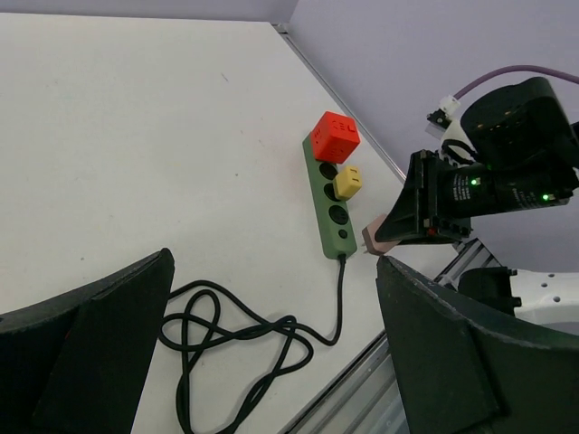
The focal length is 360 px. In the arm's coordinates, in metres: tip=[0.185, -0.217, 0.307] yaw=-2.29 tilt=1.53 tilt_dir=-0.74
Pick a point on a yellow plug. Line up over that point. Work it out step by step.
Yellow plug: at (346, 181)
Where the gripper would land: (154, 388)
Error right in the image ≈ 0.209 m
Error up in the image ≈ 0.305 m
Image right, in the arm's axes = (cos(yaw), sin(yaw)) = (cos(-2.29), sin(-2.29)) = (-0.659, -0.752)
Image up, in the arm's axes = (-sin(yaw), cos(yaw)) = (0.752, -0.659)
Move = error right × image right + error up × image up = 0.209 × (-0.659, -0.752) + 0.305 × (0.752, -0.659) = (0.092, -0.358) m
New position = tip + move = (0.185, -0.217) + (0.092, -0.358) = (0.277, -0.575) m
Length of the move = √(0.092² + (-0.358)²) = 0.370 m
Lined up already (within 0.02 m)? 0.370 ≥ 0.02, so no
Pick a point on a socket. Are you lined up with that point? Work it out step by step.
Socket: at (335, 225)
Where the gripper would land: (154, 388)
Error right in the image ≈ 0.214 m
Error up in the image ≈ 0.252 m
Image right, in the arm's axes = (cos(yaw), sin(yaw)) = (cos(-2.29), sin(-2.29)) = (-0.659, -0.752)
Image up, in the arm's axes = (-sin(yaw), cos(yaw)) = (0.752, -0.659)
Move = error right × image right + error up × image up = 0.214 × (-0.659, -0.752) + 0.252 × (0.752, -0.659) = (0.048, -0.327) m
New position = tip + move = (0.185, -0.217) + (0.048, -0.327) = (0.233, -0.544) m
Length of the move = √(0.048² + (-0.327)²) = 0.331 m
Lined up (within 0.02 m)? 0.331 ≥ 0.02, so no
